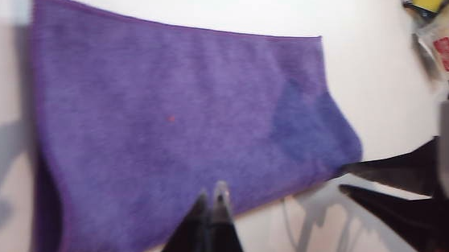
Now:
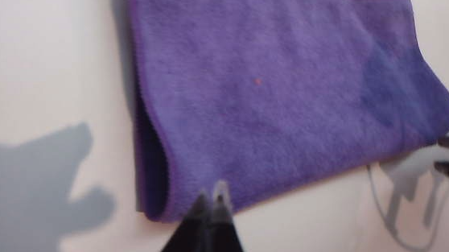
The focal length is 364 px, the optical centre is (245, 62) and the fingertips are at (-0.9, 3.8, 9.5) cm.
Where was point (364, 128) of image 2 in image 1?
[270, 161]
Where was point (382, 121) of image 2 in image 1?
[288, 154]
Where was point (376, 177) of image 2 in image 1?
[289, 209]
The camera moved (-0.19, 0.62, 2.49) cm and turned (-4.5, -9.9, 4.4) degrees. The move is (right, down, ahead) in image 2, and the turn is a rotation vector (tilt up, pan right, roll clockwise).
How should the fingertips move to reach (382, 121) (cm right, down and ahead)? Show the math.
In image 1: (288, 154)
Lens distortion: too large to triangulate
Depth by eye ≈ 31.9 cm
Right of the camera = (x − centre x) × depth ÷ focal length = (382 − 245) × 31.9 ÷ 364 = 12.0 cm
Down from the camera = (y − centre y) × depth ÷ focal length = (121 − 62) × 31.9 ÷ 364 = 5.2 cm
Offset = (right, down, depth) − fingertips = (12.0, 5.2, 31.9) − (-0.9, 3.8, 9.5) = (12.9, 1.4, 22.4) cm
Between the fingers? no
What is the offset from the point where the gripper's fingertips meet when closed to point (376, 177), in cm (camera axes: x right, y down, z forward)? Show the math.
In image 1: (289, 209)
Lens distortion: small, but the parallax is too slight for a reliable depth
Depth by eye ≈ 32.2 cm
Right of the camera ≈ 11.4 cm
Down from the camera ≈ 10.1 cm
Offset = (right, down, depth) − fingertips = (11.4, 10.1, 32.2) − (-0.9, 3.8, 9.5) = (12.3, 6.3, 22.7) cm
Between the fingers? no
